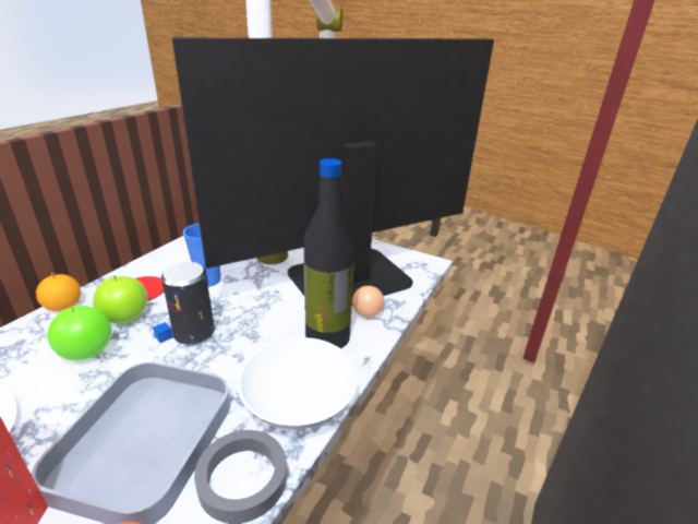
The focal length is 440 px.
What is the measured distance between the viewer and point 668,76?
2.06 meters

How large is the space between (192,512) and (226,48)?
0.57 metres

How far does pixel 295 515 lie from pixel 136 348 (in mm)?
709

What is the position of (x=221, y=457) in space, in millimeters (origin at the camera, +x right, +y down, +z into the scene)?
(-154, 237, 535)

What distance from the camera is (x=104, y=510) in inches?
17.91

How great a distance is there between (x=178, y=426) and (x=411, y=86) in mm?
639

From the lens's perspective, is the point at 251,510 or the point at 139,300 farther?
the point at 139,300

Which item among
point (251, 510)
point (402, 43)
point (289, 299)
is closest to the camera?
point (251, 510)

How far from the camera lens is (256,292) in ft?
2.80

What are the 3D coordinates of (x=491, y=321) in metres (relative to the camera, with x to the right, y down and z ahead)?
(0.607, 0.254, 1.890)

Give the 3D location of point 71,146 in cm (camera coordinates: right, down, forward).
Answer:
(-54.0, -22.4, 86.2)

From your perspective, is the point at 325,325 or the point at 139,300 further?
the point at 139,300

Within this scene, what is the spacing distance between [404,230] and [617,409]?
6.639 feet

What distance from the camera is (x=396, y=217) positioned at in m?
0.88

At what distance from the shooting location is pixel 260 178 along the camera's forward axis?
70.6 centimetres

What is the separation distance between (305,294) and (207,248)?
18.2 centimetres

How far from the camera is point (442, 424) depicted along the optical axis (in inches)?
55.72

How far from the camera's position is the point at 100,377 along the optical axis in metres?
0.65

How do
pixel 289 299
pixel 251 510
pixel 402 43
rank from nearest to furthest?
1. pixel 251 510
2. pixel 402 43
3. pixel 289 299

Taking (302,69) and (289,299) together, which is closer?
(302,69)

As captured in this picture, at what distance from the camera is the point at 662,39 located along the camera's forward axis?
2.02m

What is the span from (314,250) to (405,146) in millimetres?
311

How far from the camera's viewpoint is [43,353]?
0.69 metres
